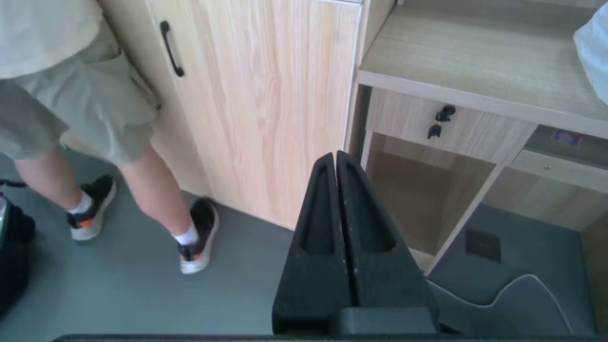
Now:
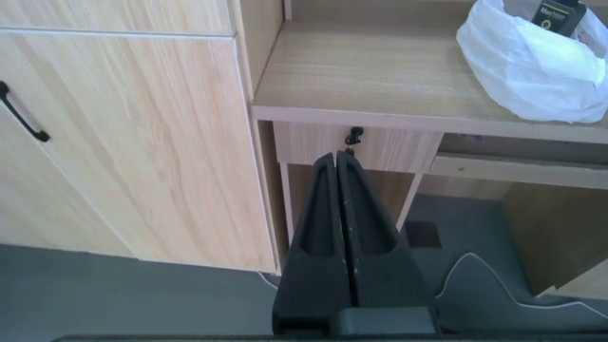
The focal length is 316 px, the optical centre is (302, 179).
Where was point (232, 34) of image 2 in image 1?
[360, 1]
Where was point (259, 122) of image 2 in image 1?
[360, 86]
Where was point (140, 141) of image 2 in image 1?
[253, 88]
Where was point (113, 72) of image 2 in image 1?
[252, 23]
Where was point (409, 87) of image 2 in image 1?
[511, 77]
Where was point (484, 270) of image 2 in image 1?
[544, 295]
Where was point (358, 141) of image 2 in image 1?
[448, 119]
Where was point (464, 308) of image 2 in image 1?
[513, 325]
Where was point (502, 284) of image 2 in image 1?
[562, 314]
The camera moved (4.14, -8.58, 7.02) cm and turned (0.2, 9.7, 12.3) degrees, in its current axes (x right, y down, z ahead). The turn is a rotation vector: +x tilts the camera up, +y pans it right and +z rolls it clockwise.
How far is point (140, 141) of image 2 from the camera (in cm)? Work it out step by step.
Same point in image 1: (253, 88)
Lens distortion: small
With the camera's turn undone = (253, 88) rotated by (-0.2, -9.7, -12.3) degrees = (177, 104)
Parallax in x = 177 - 140 = 37 px
Pixels from centre = 177 - 302 = -125 px
Depth = (focal length * move right - pixels from centre * move ahead) / parallax = (316 * 4.14 - (-125) * 7.02) / 37 = (1308.24 - (-877.5)) / 37 = 2185.74 / 37 = 59.1 cm
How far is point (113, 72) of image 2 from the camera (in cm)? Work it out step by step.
Same point in image 1: (252, 23)
Lens distortion: small
With the camera's turn undone = (252, 23) rotated by (-0.2, -9.7, -12.3) degrees = (161, 37)
Parallax in x = 161 - 113 = 48 px
Pixels from centre = 161 - 302 = -141 px
Depth = (focal length * move right - pixels from centre * move ahead) / parallax = (316 * 4.14 - (-141) * 7.02) / 48 = (1308.24 - (-989.82)) / 48 = 2298.06 / 48 = 47.9 cm
